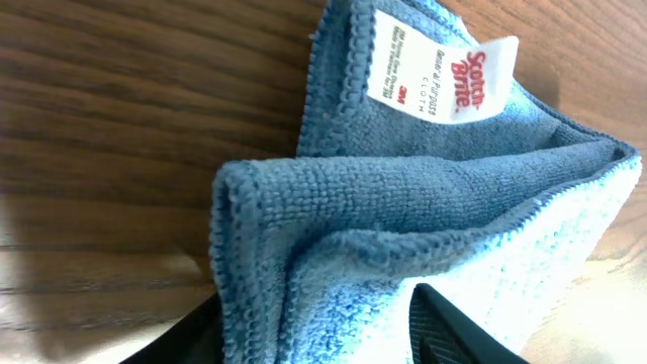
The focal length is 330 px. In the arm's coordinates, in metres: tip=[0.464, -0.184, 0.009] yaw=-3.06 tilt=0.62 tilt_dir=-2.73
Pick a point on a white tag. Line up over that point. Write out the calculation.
White tag: pixel (441, 82)
Going straight down, the gripper lands at: (322, 299)
Offset right in the picture ≈ 0.052 m
Offset up in the picture ≈ 0.062 m
Picture right, in the arm's axes = (cos(yaw), sin(yaw)) = (cos(-3.06), sin(-3.06)) = (-0.997, -0.082)
Picture up, in the arm's axes = (-sin(yaw), cos(yaw)) = (0.082, -0.997)
Move = offset right × picture right + offset up × picture up = 0.052 × (-0.997, -0.082) + 0.062 × (0.082, -0.997) = (-0.047, -0.066) m
Target = tip + move = (0.464, -0.184) + (-0.047, -0.066) = (0.417, -0.250) m
Distance to move = √((-0.047)² + (-0.066)²) = 0.081 m
Lined up to begin with (within 0.02 m)? 0.081 ≥ 0.02, so no
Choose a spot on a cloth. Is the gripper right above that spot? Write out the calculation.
Cloth: pixel (466, 207)
Going straight down, the gripper lands at: (322, 299)
Offset right in the picture ≈ 0.040 m
Offset up in the picture ≈ 0.026 m
Picture right, in the arm's axes = (cos(yaw), sin(yaw)) = (cos(-3.06), sin(-3.06)) = (-0.997, -0.082)
Picture up, in the arm's axes = (-sin(yaw), cos(yaw)) = (0.082, -0.997)
Move = offset right × picture right + offset up × picture up = 0.040 × (-0.997, -0.082) + 0.026 × (0.082, -0.997) = (-0.038, -0.029) m
Target = tip + move = (0.464, -0.184) + (-0.038, -0.029) = (0.426, -0.213) m
Distance to move = √((-0.038)² + (-0.029)²) = 0.048 m
Lined up (within 0.02 m)? 0.048 ≥ 0.02, so no
